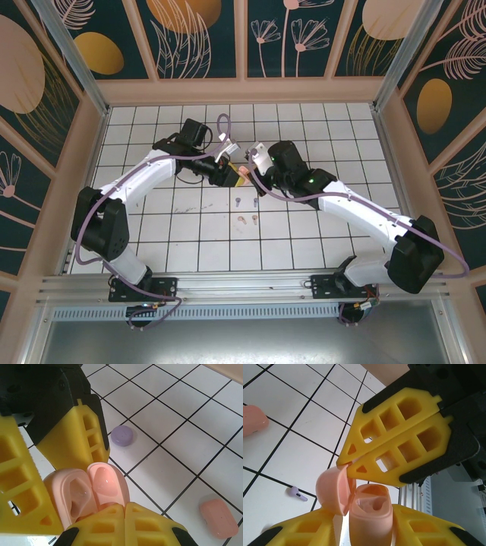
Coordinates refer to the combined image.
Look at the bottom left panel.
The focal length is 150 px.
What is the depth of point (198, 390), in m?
0.398
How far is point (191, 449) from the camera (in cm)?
32.3
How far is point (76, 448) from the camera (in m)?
0.095
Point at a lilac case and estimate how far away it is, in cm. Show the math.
Location: (122, 436)
Endpoints: (111, 436), (132, 436)
Apparent size = 132 - 111 = 21 px
True size ≈ 4.8 cm
Distance = focal length · true size / apparent size = 150 · 4.8 / 21 = 34.3 cm
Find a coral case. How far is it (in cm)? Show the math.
Location: (218, 517)
Endpoints: (206, 524), (231, 512)
Apparent size = √((231 - 206)² + (524 - 512)²) = 28 px
True size ≈ 4.5 cm
Distance = focal length · true size / apparent size = 150 · 4.5 / 28 = 24.1 cm
